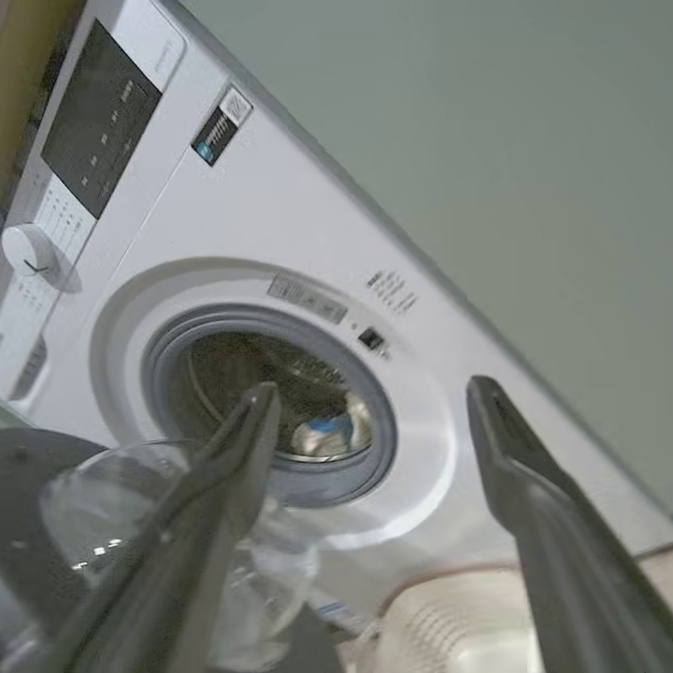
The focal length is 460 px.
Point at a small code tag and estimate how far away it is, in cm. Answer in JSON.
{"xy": [288, 291], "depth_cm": 45.3}
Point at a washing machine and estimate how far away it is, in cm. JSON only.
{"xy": [205, 272], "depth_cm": 45.6}
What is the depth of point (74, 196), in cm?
44.6
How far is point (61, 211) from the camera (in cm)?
46.0
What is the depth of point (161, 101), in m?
0.375
